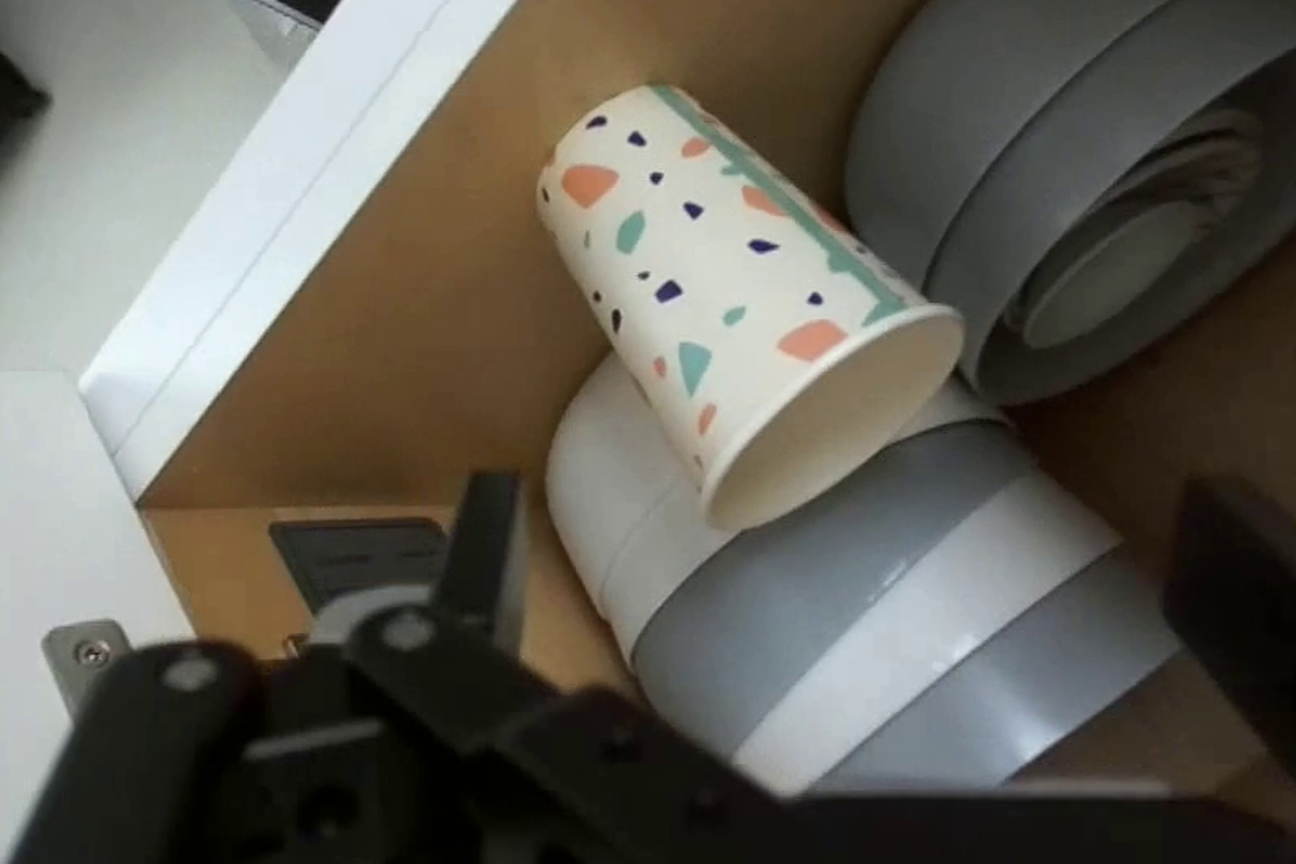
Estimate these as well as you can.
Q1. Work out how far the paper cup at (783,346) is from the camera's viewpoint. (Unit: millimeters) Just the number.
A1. 299

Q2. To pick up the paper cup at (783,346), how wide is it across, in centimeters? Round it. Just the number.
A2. 7

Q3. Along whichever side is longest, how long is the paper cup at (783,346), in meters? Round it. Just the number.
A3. 0.13

